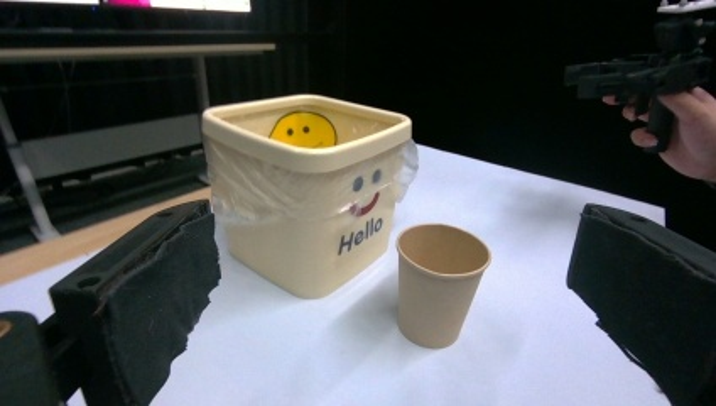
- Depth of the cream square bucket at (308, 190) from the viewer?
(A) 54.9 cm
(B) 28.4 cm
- (B)
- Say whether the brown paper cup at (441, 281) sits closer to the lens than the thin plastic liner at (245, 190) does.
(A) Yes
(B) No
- (A)
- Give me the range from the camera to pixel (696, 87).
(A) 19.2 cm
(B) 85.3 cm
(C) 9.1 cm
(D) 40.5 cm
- (D)
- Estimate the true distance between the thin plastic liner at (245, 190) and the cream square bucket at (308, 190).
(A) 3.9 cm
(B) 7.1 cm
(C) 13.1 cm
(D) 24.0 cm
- (B)
